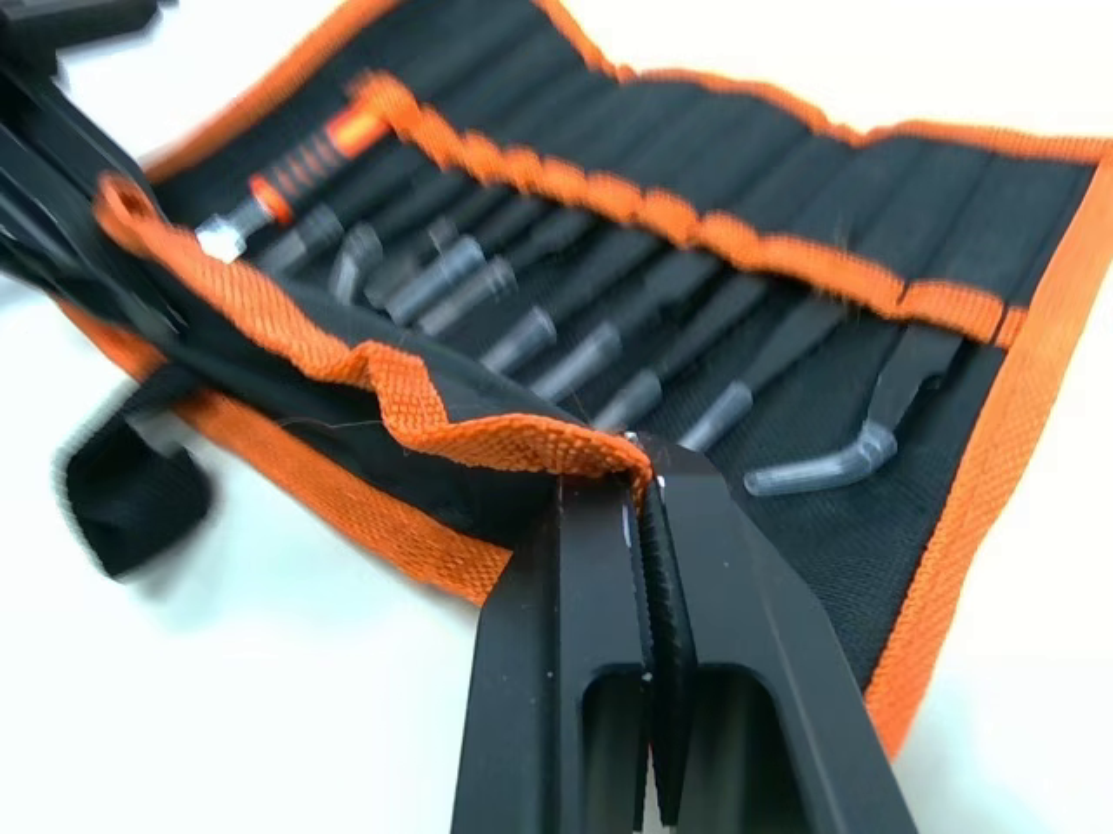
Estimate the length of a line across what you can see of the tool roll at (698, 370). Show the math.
Real size ≈ 17.3 cm
Opposite edges: (110, 236), (1031, 446)
Apparent size = √((1031 − 110)² + (446 − 236)²) = 945 px
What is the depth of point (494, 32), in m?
0.202
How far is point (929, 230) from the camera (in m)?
0.140
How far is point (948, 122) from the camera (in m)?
0.165
